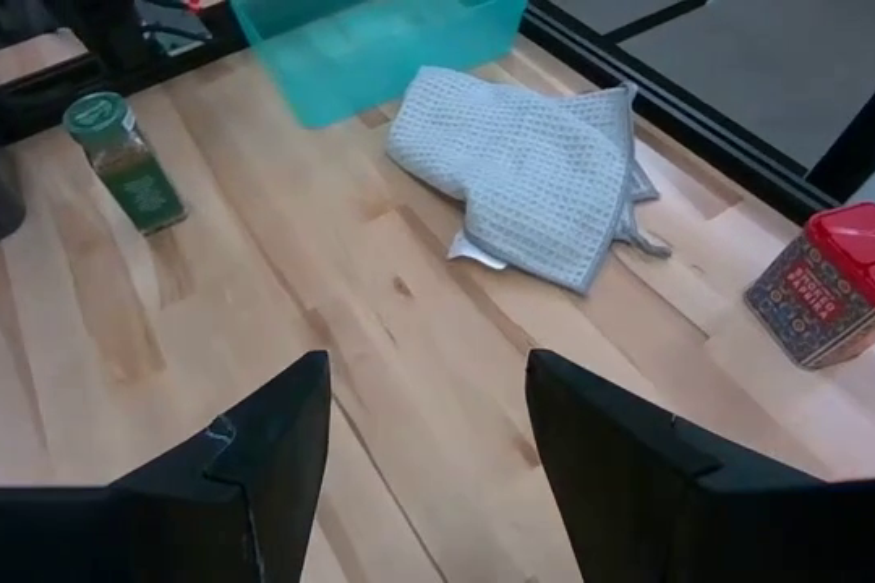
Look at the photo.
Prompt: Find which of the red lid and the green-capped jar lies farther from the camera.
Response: The green-capped jar.

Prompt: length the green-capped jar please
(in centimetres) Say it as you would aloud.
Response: Eleven centimetres.

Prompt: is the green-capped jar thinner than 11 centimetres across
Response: Yes.

